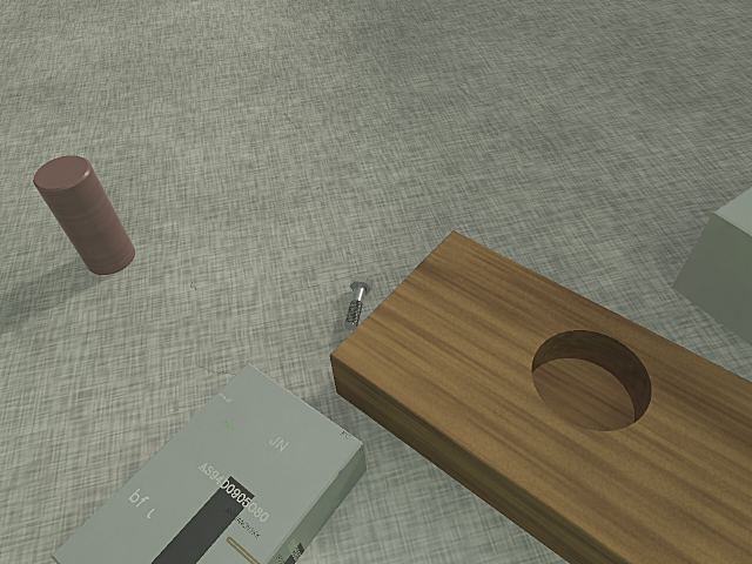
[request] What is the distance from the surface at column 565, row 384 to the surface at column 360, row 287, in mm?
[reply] 99
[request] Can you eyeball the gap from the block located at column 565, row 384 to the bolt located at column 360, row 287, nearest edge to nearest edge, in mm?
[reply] 13
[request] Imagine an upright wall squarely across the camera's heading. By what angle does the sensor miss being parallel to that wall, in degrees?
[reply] 50
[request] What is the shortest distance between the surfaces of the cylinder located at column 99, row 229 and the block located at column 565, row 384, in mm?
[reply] 132
